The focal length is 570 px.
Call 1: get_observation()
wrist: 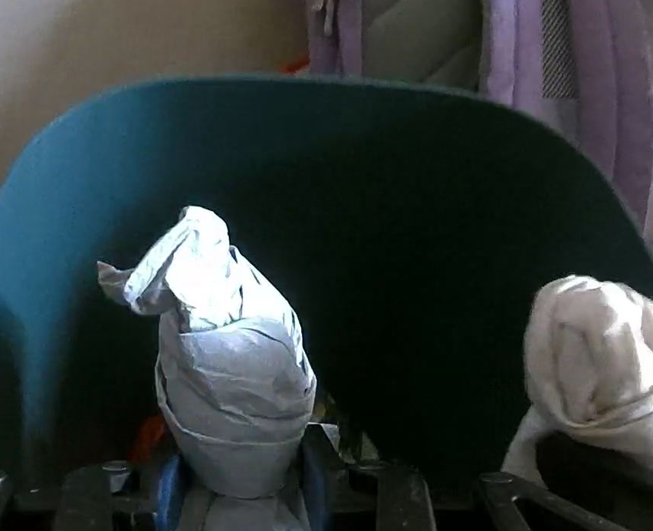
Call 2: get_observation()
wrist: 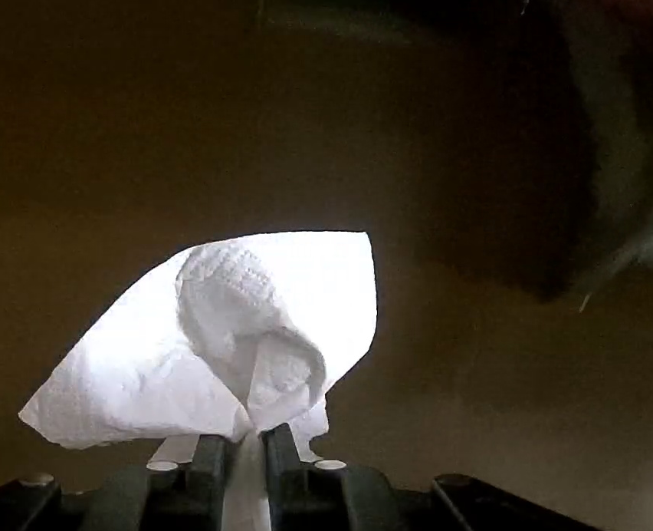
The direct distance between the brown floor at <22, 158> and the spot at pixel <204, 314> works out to three hundred ninety-eight millimetres.
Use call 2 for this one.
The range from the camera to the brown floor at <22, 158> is four hundred forty-five millimetres.
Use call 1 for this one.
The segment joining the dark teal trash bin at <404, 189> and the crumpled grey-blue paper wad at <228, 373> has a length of one hundred sixty-eight millimetres.
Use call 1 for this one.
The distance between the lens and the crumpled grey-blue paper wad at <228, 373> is one hundred twelve millimetres.
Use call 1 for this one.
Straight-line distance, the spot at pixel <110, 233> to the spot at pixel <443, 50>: two hundred fifty millimetres.
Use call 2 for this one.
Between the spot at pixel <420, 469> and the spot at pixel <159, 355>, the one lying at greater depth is the spot at pixel <420, 469>.
